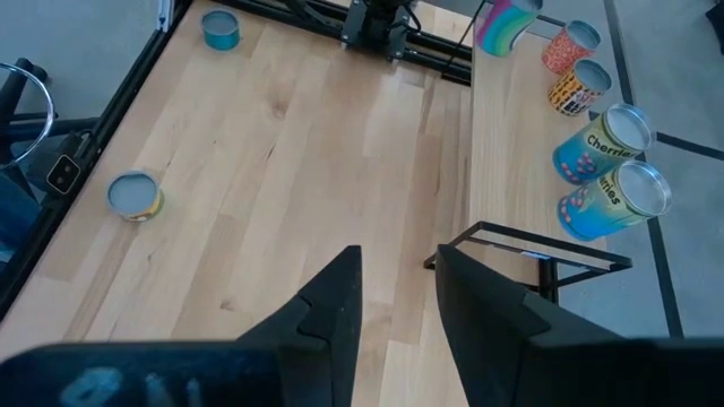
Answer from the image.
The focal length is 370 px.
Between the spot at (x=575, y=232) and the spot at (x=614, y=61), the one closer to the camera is the spot at (x=575, y=232).
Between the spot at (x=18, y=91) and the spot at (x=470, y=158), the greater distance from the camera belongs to the spot at (x=18, y=91).
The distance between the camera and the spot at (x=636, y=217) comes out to 397 mm.
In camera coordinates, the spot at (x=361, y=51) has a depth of 728 mm.
